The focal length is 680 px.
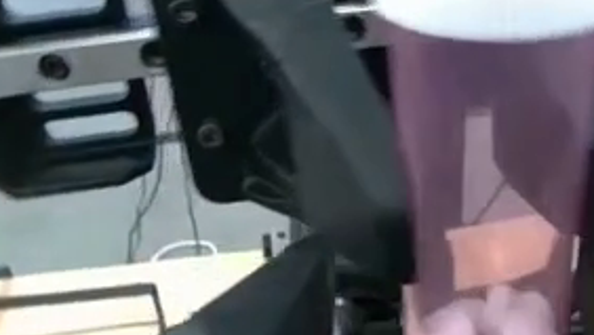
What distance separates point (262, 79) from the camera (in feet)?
0.457

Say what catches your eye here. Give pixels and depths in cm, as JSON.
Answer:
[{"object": "pink medicine bottle", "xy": [489, 190], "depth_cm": 7.6}]

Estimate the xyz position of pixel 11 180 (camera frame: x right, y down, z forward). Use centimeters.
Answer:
(-6.1, 0.3, 15.8)

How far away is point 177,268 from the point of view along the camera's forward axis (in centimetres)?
72.7

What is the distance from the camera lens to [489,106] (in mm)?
69

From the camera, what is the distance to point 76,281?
28.91 inches

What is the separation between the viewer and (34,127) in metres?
0.164

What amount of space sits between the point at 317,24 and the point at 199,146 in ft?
0.146

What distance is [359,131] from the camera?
0.301ft

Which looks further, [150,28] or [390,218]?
[150,28]

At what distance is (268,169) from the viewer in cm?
14.4

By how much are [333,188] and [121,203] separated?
2.177 meters

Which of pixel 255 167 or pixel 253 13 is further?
pixel 255 167

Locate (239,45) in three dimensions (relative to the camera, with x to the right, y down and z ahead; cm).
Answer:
(-1.1, -2.4, 13.5)

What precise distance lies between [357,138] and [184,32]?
2.18 inches

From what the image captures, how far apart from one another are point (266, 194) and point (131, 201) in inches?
83.74

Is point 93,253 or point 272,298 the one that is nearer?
point 272,298

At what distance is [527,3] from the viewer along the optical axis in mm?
63
